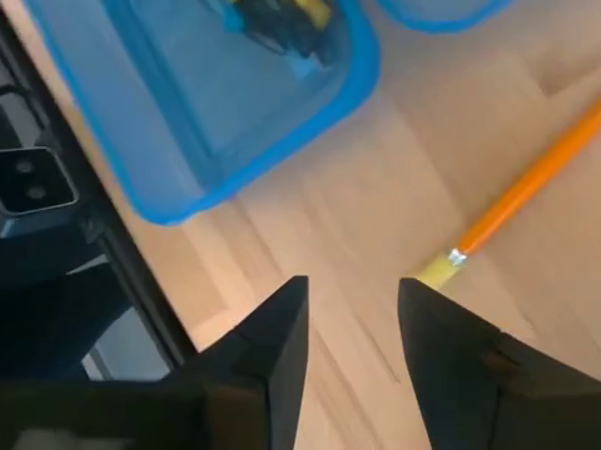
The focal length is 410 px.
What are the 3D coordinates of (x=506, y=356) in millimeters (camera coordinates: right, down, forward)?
(32, 20, 60)

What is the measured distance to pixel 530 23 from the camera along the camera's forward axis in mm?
135

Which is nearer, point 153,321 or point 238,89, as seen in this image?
point 238,89

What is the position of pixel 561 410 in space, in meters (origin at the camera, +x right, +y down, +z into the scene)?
(0.028, 0.020, 0.041)

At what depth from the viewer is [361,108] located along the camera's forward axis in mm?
172

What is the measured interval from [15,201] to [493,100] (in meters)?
0.254

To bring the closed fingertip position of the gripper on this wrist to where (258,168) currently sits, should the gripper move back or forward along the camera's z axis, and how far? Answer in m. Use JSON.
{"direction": "forward", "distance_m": 0.060}

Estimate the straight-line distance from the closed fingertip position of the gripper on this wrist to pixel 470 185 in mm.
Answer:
80

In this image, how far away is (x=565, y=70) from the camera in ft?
0.440

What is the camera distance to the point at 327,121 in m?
0.156

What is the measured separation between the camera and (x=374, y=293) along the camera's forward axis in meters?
0.191

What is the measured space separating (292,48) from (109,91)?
12.1 centimetres

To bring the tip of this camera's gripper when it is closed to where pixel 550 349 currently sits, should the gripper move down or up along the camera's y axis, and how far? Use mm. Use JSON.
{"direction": "down", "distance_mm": 32}

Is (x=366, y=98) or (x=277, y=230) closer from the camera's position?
(x=366, y=98)

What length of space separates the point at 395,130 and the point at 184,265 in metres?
0.153

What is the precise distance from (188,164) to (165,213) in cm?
4.3

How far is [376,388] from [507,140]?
0.134 meters

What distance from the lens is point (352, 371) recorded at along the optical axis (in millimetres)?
209

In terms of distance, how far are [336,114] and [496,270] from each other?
0.091 m

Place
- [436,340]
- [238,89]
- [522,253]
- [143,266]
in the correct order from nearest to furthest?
[436,340]
[522,253]
[238,89]
[143,266]

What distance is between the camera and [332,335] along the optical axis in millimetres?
209

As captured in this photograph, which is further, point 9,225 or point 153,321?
point 153,321

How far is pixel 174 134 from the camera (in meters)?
0.227

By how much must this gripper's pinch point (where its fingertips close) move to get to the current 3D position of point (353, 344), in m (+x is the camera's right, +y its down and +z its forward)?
(0.012, 0.042, 0.096)

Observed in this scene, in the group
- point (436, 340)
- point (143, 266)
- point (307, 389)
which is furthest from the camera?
point (143, 266)

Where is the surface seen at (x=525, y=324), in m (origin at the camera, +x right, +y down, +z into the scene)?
(0.092, 0.041, 0.161)

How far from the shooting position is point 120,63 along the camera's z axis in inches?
9.12
